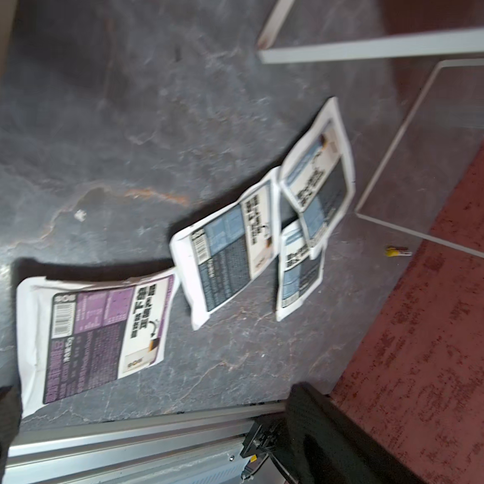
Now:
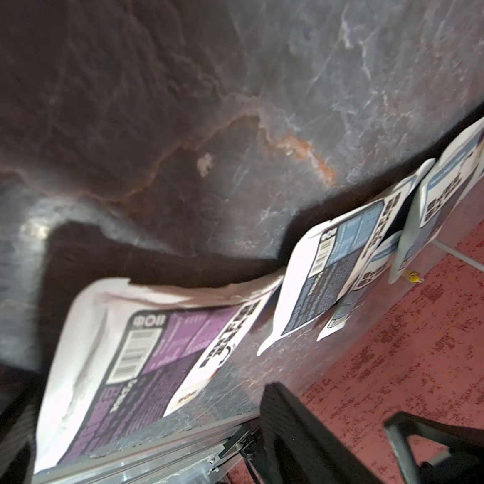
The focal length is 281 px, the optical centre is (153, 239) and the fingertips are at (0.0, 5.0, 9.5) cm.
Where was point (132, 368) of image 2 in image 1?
[65, 328]
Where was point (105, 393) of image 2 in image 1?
[53, 345]
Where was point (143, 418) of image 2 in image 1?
[99, 375]
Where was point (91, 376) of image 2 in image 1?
[42, 334]
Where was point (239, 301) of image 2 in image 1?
[130, 284]
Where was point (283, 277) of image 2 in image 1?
[174, 267]
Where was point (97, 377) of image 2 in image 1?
[45, 335]
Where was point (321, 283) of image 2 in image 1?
[218, 267]
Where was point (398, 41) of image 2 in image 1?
[179, 127]
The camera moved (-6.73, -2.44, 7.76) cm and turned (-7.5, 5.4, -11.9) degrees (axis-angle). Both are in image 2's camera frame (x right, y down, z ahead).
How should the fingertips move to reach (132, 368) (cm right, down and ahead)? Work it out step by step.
Match in image 1: (65, 328)
Lens distortion: small
Corrected for the turn = (65, 328) rotated by (7.5, -5.4, 11.9) degrees = (25, 269)
Disparity in x = 25 − 132 = -107 px
Pixels from centre = 25 − 153 = -128 px
Depth = (focal length × move right − pixels from centre × move ahead) / disparity = (281 × (-6.73) − (-128) × 7.76) / (-107) = (-1891.13 − (-993.28)) / (-107) = -897.85 / (-107) = 8.4 cm
Right of the camera ≈ -0.6 cm
Down from the camera ≈ 3.6 cm
From the fingertips = (right, down, depth) − fingertips = (-0.6, 3.6, 8.4) − (0.0, 5.0, 9.5) = (-0.6, -1.4, -1.1) cm
Is that point where the fingertips would close? maybe
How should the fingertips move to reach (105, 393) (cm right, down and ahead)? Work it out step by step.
Match in image 1: (53, 345)
Lens distortion: small
Corrected for the turn = (53, 345) rotated by (7.5, -5.4, 11.9) degrees = (10, 283)
Disparity in y = 283 − 393 = -110 px
Pixels from centre = 283 − 239 = 44 px
Depth = (focal length × move down − pixels from centre × move ahead) / disparity = (281 × (-2.44) − 44 × 7.76) / (-110) = (-685.64 − 341.44) / (-110) = -1027.08 / (-110) = 9.3 cm
Right of the camera ≈ -1.6 cm
Down from the camera ≈ 4.8 cm
From the fingertips = (right, down, depth) − fingertips = (-1.6, 4.8, 9.3) − (0.0, 5.0, 9.5) = (-1.6, -0.2, -0.2) cm
Is that point where the fingertips would close? yes
